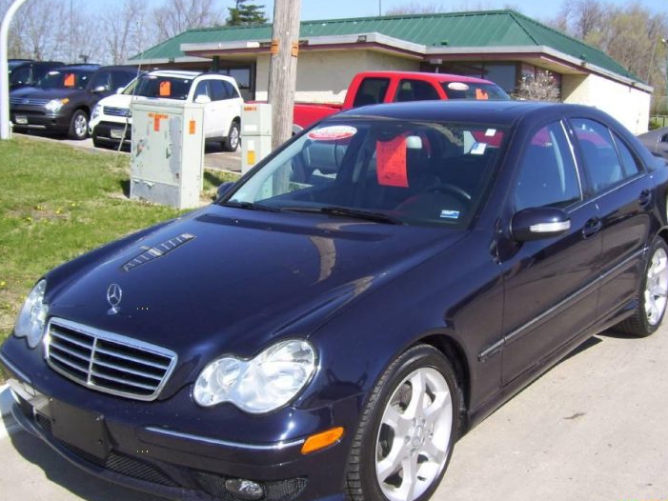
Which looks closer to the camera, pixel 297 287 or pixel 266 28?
pixel 297 287

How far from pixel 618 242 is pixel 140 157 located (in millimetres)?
6131

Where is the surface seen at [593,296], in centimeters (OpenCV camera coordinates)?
(151, 27, 459)

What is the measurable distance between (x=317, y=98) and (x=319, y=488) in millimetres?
22668

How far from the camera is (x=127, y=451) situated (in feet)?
9.49

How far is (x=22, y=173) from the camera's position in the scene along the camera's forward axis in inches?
383

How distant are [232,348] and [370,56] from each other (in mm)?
21436

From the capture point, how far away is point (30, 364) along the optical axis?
130 inches

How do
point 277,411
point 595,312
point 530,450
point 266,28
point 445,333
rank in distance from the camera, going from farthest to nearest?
point 266,28
point 595,312
point 530,450
point 445,333
point 277,411

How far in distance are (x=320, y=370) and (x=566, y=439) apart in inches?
71.7

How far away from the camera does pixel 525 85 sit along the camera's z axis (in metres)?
23.1

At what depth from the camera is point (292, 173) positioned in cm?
463

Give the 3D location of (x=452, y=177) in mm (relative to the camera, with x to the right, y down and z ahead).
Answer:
(610, -376, 4072)

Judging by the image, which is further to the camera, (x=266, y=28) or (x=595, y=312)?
(x=266, y=28)

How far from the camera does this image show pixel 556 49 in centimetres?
2518

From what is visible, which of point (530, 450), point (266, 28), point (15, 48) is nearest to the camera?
point (530, 450)

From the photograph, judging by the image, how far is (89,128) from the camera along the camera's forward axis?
17.1m

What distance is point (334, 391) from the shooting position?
2.81m

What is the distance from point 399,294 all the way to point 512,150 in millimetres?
1297

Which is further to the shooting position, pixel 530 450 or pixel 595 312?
pixel 595 312

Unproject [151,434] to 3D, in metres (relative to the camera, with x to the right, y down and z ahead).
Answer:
(-0.65, 0.66, 2.80)

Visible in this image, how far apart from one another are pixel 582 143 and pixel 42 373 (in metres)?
3.30

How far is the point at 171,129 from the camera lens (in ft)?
29.4
